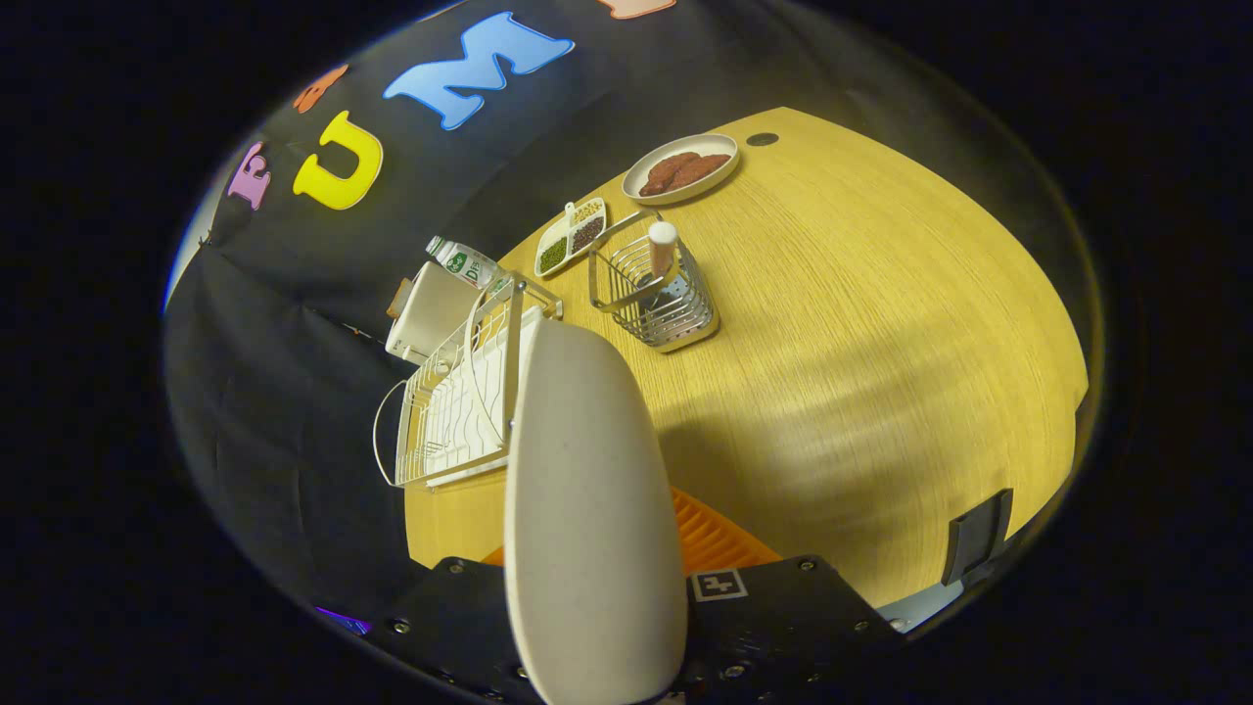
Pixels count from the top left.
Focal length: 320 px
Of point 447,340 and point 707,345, point 447,340 is higher.
